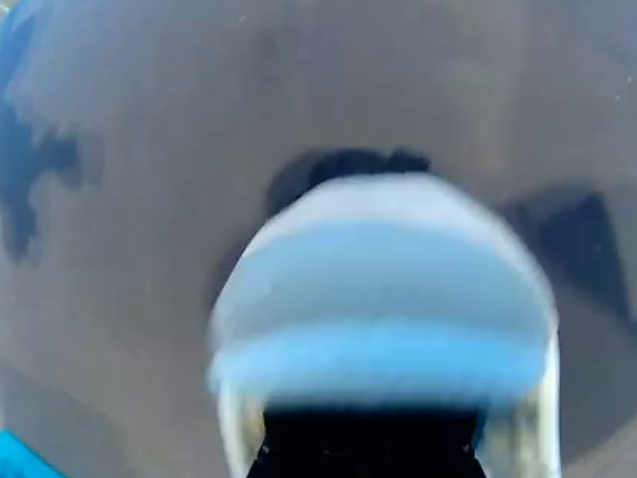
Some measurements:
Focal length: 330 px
What's the depth of the point at (141,447) in this frame, in inches? 7.2 in
closer to camera: the point at (430,169) or the point at (160,313)? The point at (430,169)
Depth estimate for the point at (622,64), please. [inches] 4.4 in
What's the depth to the point at (249,149), in inches? 6.0 in
What distance is the point at (608,351) from the camera at, in inches? 4.8 in
How far is the point at (263,64) from where the picture was taken, in inches? 5.9 in
Estimate the distance that separates the point at (622,64) and the point at (430,169). [inches] 6.1 in
